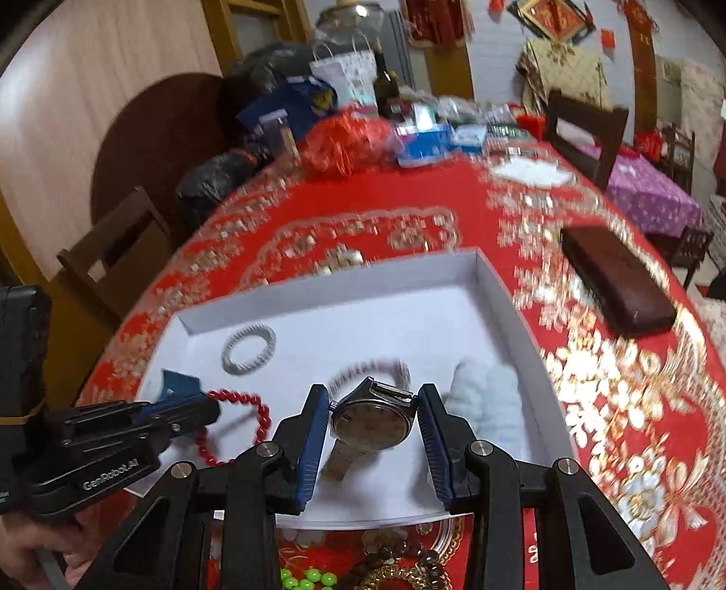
- What's the distance to the surface at (572, 457) from the camera position? No need to be exact.
- 4 in
- How far back from the lens is the surface at (403, 420)? No need to be exact.
- 5 in
- Estimate how far from the lens the surface at (436, 281) is. No need to be exact.
- 11 in
- The surface at (511, 408) is how far from the camera? No need to be exact.
- 5 in
- what depth is the surface at (577, 298) at
No need to be exact.
- 9 in
- How far do you reckon the surface at (511, 408) is from the surface at (436, 281)? No need to be exact.
- 6 in
- Straight-line distance, the surface at (403, 420) to the surface at (270, 117)? No need to be exact.
- 30 in
- Work out how far the surface at (577, 298) is from the surface at (572, 457). No need to be exact.
- 7 in
